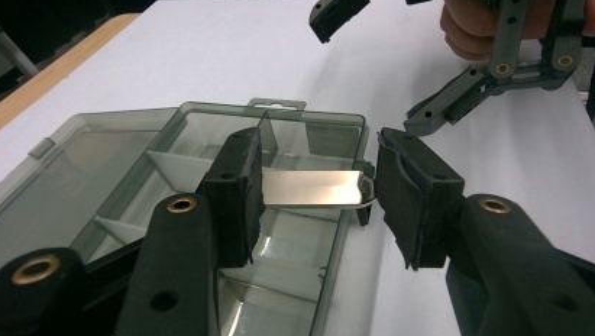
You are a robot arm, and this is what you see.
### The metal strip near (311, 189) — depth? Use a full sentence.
The range from the camera to the metal strip near (311, 189) is 97 mm.

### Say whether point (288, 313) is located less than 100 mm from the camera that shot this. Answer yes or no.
No.

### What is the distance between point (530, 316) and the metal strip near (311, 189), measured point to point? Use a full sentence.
The direct distance between point (530, 316) and the metal strip near (311, 189) works out to 61 mm.

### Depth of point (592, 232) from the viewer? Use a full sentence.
The distance from the camera to point (592, 232) comes out to 165 mm.

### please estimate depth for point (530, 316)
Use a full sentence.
From where the picture was taken, point (530, 316) is about 46 mm away.

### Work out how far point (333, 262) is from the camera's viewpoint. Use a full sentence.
The distance from the camera to point (333, 262) comes out to 139 mm.

